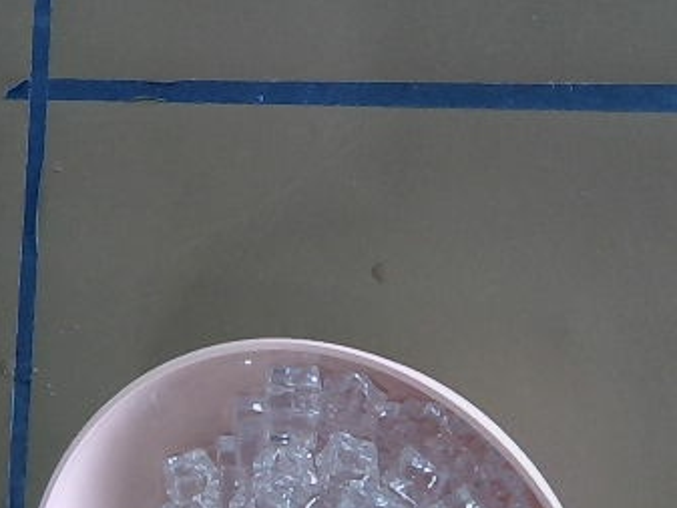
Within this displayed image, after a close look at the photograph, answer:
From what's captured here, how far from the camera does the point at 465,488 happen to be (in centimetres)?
33.0

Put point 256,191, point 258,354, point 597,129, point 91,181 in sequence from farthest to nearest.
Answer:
point 91,181
point 256,191
point 597,129
point 258,354

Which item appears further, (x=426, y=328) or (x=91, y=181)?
(x=91, y=181)

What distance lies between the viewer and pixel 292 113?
39.6 cm

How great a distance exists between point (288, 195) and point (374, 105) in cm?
5.3

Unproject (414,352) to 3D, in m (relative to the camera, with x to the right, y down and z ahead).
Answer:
(0.031, 0.040, 0.381)

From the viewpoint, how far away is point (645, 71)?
0.351 m

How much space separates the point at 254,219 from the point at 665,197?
16.7 centimetres

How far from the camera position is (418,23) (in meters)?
0.378

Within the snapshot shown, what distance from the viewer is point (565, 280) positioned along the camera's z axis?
36.1 cm

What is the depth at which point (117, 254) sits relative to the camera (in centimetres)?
42.4

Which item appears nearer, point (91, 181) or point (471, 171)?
point (471, 171)

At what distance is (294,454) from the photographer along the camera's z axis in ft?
1.146

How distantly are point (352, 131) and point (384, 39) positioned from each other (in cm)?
4.0

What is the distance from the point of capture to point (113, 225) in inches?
16.73

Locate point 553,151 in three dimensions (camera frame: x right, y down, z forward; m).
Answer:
(0.083, -0.040, 0.362)

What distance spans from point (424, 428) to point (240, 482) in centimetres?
7.8

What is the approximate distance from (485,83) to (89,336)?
0.697 ft

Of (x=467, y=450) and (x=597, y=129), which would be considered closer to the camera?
(x=467, y=450)

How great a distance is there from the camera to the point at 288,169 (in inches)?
15.63

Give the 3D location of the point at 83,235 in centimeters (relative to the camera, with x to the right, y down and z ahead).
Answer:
(-11.9, -0.8, 43.0)

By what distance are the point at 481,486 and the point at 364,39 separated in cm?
18.5

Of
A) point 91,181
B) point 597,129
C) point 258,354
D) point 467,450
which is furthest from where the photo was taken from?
point 91,181
